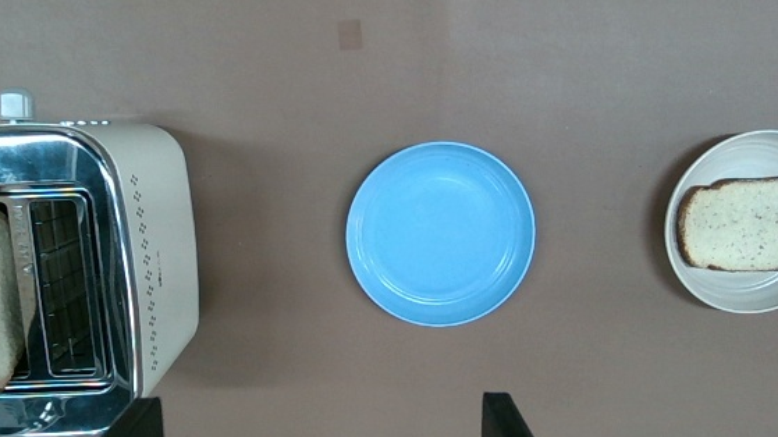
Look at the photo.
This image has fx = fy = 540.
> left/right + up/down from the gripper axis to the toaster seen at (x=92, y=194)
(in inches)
7.4 inches left / 1.9 inches up
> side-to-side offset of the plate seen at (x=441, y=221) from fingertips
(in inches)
3.8 inches right
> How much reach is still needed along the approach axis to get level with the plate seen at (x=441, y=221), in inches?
16.4 inches
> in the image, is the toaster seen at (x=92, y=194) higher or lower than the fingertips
higher
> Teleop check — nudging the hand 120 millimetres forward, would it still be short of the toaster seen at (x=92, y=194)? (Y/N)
Y
